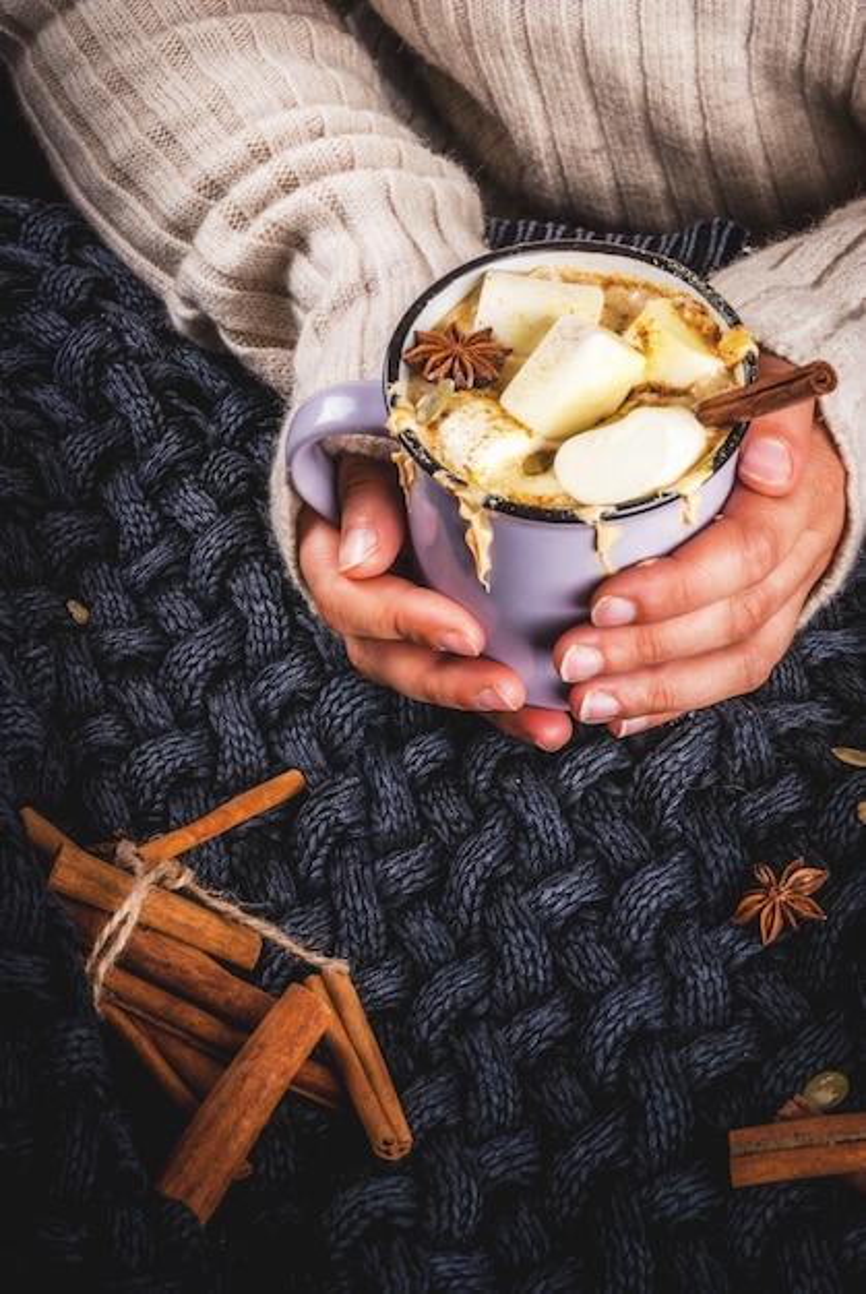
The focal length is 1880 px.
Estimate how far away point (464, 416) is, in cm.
45.2
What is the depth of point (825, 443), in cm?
52.8
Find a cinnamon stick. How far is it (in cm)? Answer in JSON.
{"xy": [242, 1102], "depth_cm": 46.6}
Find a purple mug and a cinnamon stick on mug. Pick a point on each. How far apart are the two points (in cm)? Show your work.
Purple mug: at (521, 536), depth ≈ 43.7 cm
Cinnamon stick on mug: at (767, 395), depth ≈ 42.5 cm
Gap across the image ≈ 6.3 cm
Depth gap = 43.7 - 42.5 = 1.2 cm
Distance = √(gap across the image² + depth gap²) = √(6.3² + 1.2²) = 6.4 cm
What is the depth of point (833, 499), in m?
0.523
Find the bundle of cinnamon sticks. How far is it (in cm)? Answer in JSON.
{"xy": [215, 1005], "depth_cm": 49.2}
